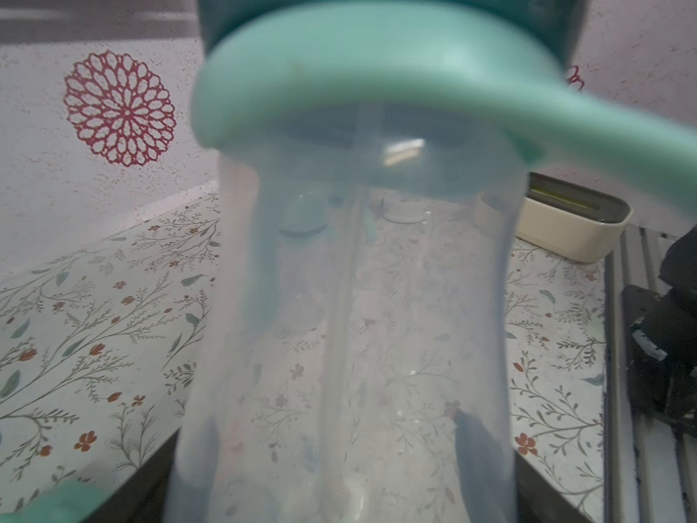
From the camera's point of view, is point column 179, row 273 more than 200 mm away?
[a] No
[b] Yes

[b] Yes

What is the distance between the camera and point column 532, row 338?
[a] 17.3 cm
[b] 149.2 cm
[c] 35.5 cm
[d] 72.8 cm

[c] 35.5 cm

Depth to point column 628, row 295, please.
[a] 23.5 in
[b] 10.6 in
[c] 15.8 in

[c] 15.8 in

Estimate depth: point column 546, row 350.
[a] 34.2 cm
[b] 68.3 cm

[a] 34.2 cm

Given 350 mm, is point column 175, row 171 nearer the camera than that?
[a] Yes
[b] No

[b] No

